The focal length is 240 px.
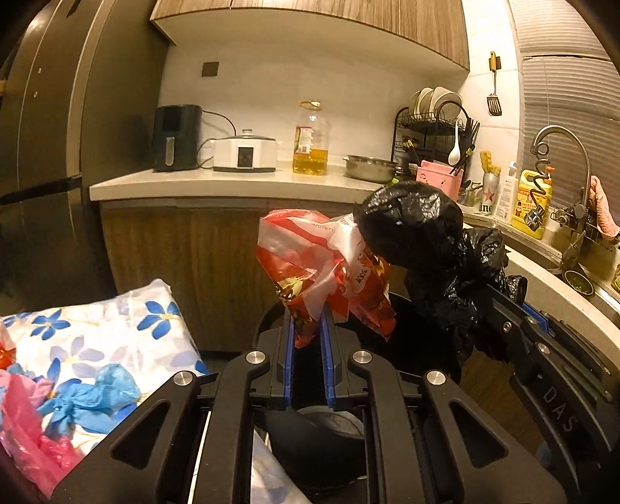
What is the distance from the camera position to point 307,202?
0.719 metres

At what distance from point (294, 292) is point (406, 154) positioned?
136.3 centimetres

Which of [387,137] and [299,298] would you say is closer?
[299,298]

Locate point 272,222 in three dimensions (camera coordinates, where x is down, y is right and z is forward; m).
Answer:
(-0.017, -0.019, 0.128)

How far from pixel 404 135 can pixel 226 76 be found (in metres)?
1.029

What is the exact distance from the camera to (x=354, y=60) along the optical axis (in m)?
0.986

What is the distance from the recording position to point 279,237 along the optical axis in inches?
4.83

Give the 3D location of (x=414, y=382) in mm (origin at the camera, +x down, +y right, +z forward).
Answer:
(45, 37, 69)

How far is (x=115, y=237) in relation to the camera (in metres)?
0.637

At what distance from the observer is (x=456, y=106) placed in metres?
0.804

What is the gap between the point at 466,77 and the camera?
0.781 m

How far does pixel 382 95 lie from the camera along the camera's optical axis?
1.094 metres

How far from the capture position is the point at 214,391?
0.066 meters

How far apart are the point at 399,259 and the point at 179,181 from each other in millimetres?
683

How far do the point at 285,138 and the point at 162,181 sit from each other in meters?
0.713

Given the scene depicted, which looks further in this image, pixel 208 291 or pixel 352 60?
pixel 352 60

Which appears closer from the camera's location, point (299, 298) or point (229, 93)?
point (299, 298)
